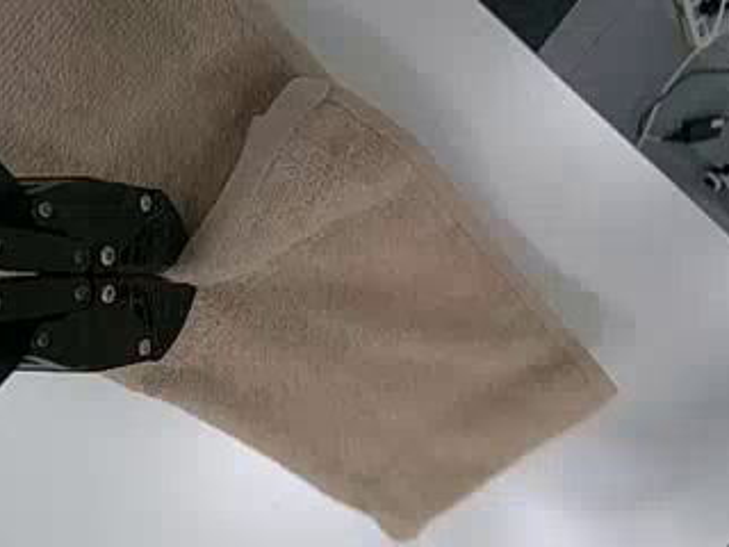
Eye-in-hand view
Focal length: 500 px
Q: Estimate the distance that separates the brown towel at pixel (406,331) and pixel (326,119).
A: ~5.1 inches
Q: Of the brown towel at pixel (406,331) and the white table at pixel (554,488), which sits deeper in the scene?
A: The farther one is the white table.
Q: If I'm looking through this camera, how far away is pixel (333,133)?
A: About 8.3 inches.
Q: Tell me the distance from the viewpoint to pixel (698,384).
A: Somewhere near 14.7 inches.
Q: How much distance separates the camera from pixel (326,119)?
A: Roughly 8.2 inches from the viewpoint.
